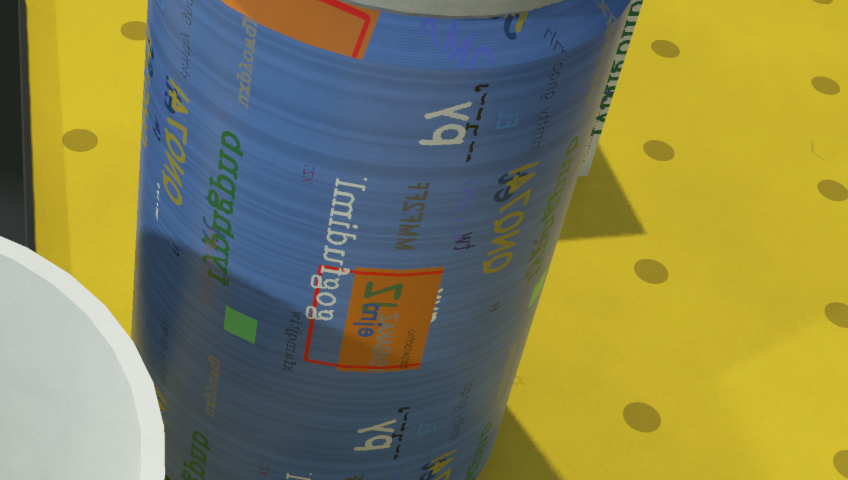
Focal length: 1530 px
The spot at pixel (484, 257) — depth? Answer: 24.8 cm
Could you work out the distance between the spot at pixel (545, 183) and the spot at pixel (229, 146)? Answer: 5.1 cm
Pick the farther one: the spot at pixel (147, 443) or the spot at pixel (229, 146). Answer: The spot at pixel (229, 146)
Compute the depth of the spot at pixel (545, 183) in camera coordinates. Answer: 24.6 cm
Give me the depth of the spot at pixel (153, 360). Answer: 28.3 cm
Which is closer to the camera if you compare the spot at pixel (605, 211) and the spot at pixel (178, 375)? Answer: The spot at pixel (178, 375)
